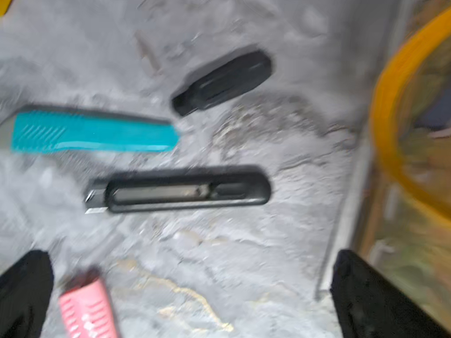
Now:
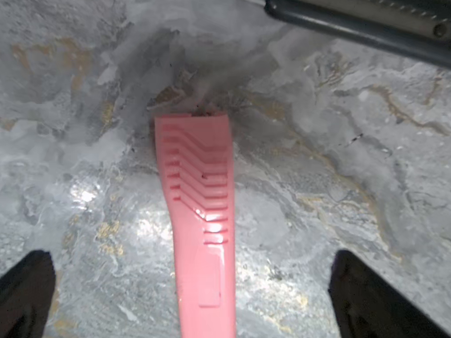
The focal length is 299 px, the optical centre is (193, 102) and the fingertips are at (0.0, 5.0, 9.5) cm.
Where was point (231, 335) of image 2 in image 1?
out of view
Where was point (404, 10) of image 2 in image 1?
[178, 188]
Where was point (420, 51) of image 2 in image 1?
[194, 204]
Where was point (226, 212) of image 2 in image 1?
out of view
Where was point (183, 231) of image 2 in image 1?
out of view
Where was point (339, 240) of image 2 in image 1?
[190, 329]
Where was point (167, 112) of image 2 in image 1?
[68, 288]
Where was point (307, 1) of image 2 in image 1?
[128, 199]
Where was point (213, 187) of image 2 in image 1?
[99, 328]
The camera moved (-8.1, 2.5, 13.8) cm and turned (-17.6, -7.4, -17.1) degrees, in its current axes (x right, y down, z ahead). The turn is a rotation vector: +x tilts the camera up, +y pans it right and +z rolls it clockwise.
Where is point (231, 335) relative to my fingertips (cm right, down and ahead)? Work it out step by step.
In image 1: out of view, so can't triangulate
Estimated depth ~ 14.2 cm
Right of the camera ~ 1.8 cm
Down from the camera ~ 10.4 cm
From the fingertips = (right, down, depth) - fingertips = (1.8, 10.4, 14.2) - (0.0, 5.0, 9.5) = (1.8, 5.4, 4.7) cm
Would closing now pinch that exact spot? no
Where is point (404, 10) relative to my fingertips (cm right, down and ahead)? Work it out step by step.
In image 1: (178, 188)
Lens distortion: small
Corrected for the turn = (178, 188) rotated by (17.6, 7.4, 17.1) degrees = (206, 93)
Parallax in x = 206 - 404 = -198 px
Pixels from centre = 206 - 193 = 13 px
Depth = (focal length * move right - pixels from centre * move ahead) / parallax = (299 * (-8.1) - 13 * 13.8) / (-198) = (-2421.9 - 179.4) / (-198) = -2601.3 / (-198) = 13.1 cm
Right of the camera ~ 9.3 cm
Down from the camera ~ -3.8 cm
From the fingertips = (right, down, depth) - fingertips = (9.3, -3.8, 13.1) - (0.0, 5.0, 9.5) = (9.3, -8.8, 3.6) cm
Would closing now pinch that exact spot? no
